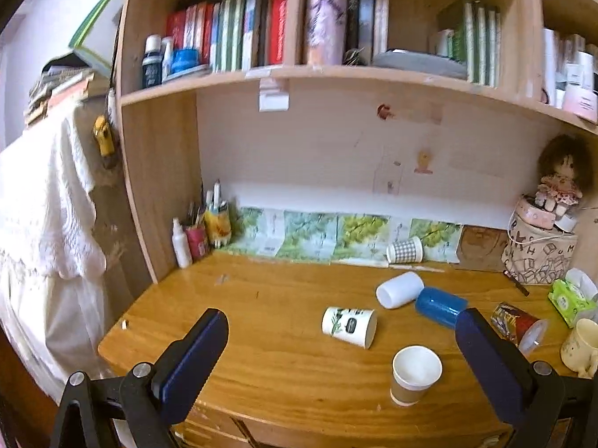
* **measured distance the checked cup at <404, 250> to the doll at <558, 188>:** 463 mm
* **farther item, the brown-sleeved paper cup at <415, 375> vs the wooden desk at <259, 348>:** The wooden desk
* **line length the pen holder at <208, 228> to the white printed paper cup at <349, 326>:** 498 mm
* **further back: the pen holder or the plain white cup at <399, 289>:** The pen holder
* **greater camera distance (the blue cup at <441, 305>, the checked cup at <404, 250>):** The checked cup
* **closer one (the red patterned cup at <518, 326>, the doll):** The red patterned cup
